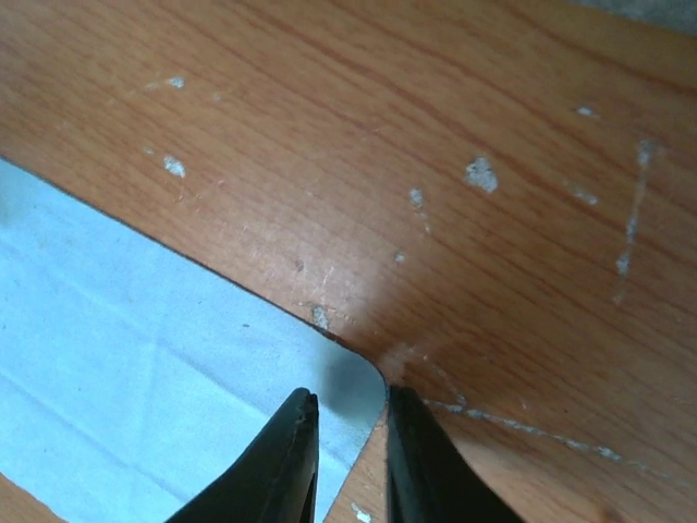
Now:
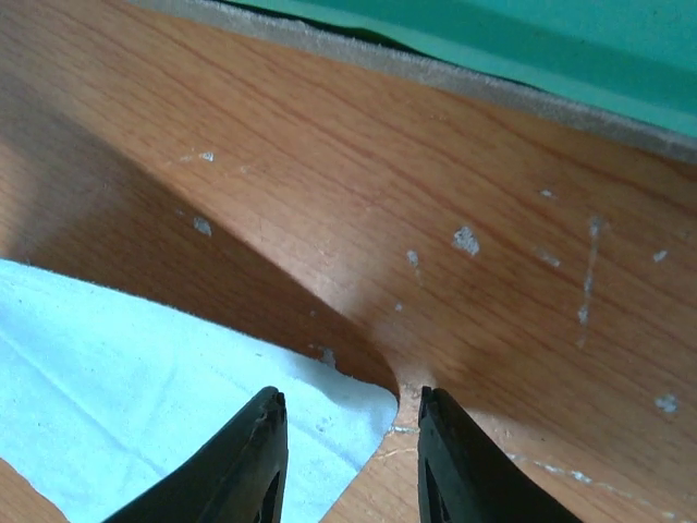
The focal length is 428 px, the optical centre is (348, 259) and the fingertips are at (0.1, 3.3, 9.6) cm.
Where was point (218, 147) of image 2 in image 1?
[187, 70]
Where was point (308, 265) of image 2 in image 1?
[294, 209]
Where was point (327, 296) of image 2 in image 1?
[316, 246]
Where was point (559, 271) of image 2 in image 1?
[595, 211]
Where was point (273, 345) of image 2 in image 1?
[261, 301]
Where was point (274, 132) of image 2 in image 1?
[251, 48]
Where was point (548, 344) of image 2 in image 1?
[578, 301]
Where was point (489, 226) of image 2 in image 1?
[510, 155]
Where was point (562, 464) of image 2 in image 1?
[587, 439]
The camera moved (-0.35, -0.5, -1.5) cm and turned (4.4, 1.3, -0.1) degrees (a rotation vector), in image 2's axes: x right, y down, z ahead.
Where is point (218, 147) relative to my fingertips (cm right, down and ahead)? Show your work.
Match in image 1: (187, 70)
Lens distortion: small
With the camera's turn undone = (187, 70) rotated by (-4.4, -1.3, 0.1) degrees = (181, 106)
Shift in y = 106 - 147 = -41 px
Pixels from centre = 106 - 259 = -153 px
Depth = (focal length * move down - pixels from centre * move ahead) / shift = (428 * (-0.5) - (-153) * (-1.5)) / (-41) = (-214 - 229.5) / (-41) = -443.5 / (-41) = 10.8 cm
Right of the camera = (x - centre x) * depth / focal length = (218 - 348) * 10.8 / 428 = -3.3 cm
Down from the camera = (y - centre y) * depth / focal length = (147 - 259) * 10.8 / 428 = -2.8 cm
From the fingertips = (right, down, depth) - fingertips = (-3.3, -2.8, 10.8) - (0.1, 3.3, 9.6) = (-3.4, -6.1, 1.2) cm
Between the fingers? no
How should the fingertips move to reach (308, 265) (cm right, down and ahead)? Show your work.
Match in image 1: (294, 209)
Lens distortion: small
With the camera's turn undone = (294, 209) rotated by (-4.4, -1.3, 0.1) degrees = (285, 242)
Shift in x = 285 - 308 = -23 px
Pixels from centre = 285 - 348 = -63 px
Depth = (focal length * move right - pixels from centre * move ahead) / shift = (428 * (-0.35) - (-63) * (-1.5)) / (-23) = (-149.8 - 94.5) / (-23) = -244.3 / (-23) = 10.6 cm
Right of the camera = (x - centre x) * depth / focal length = (308 - 348) * 10.6 / 428 = -1.0 cm
Down from the camera = (y - centre y) * depth / focal length = (265 - 259) * 10.6 / 428 = 0.1 cm
From the fingertips = (right, down, depth) - fingertips = (-1.0, 0.1, 10.6) - (0.1, 3.3, 9.6) = (-1.1, -3.2, 1.0) cm
Between the fingers? no
